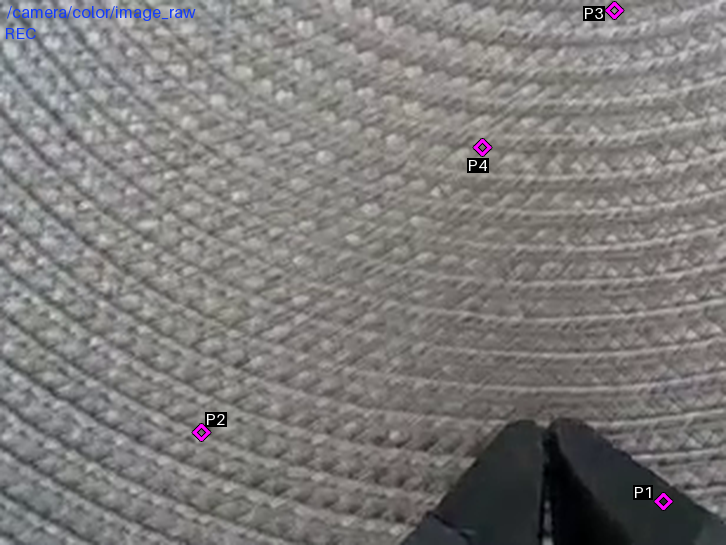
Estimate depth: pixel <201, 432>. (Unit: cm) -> approx. 11.4cm
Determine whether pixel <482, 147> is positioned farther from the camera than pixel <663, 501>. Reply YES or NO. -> YES
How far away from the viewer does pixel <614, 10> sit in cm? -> approx. 10.9cm
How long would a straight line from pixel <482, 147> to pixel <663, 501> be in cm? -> approx. 5.8cm
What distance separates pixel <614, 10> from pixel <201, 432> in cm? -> approx. 8.6cm
